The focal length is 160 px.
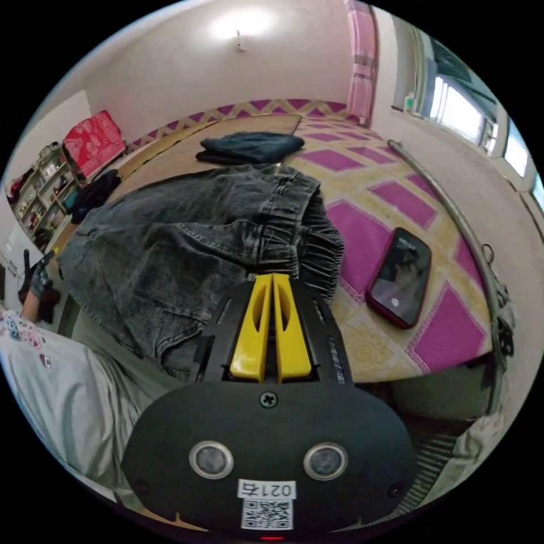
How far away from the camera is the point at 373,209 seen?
29.2 centimetres

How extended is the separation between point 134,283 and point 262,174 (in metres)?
0.327

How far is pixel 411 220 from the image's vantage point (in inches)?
10.76

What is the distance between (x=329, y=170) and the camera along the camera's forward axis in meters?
0.386

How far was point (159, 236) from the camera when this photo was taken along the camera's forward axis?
22.5cm

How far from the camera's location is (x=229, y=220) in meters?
0.245

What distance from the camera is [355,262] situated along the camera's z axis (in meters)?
0.229

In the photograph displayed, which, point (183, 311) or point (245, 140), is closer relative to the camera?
point (183, 311)

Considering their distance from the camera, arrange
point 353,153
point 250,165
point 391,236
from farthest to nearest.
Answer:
point 353,153 → point 250,165 → point 391,236

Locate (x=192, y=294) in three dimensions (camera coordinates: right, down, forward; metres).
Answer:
(-0.110, 0.025, 0.206)

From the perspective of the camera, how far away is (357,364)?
16.1 cm

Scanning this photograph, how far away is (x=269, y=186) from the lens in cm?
27.7

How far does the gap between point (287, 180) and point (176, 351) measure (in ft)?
1.140

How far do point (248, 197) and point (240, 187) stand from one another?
5.0 cm

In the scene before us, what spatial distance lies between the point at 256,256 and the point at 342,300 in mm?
129

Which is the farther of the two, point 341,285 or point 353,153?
point 353,153

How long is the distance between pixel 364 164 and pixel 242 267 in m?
0.572

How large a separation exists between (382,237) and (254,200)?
0.800ft

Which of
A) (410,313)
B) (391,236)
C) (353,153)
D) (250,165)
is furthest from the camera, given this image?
(353,153)

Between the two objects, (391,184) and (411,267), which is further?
(391,184)

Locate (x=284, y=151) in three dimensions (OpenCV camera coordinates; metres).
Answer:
(0.038, -0.387, 0.406)

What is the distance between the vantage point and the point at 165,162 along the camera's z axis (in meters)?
0.584

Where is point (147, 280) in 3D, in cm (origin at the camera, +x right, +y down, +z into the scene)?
(-19.8, 0.7, 20.9)
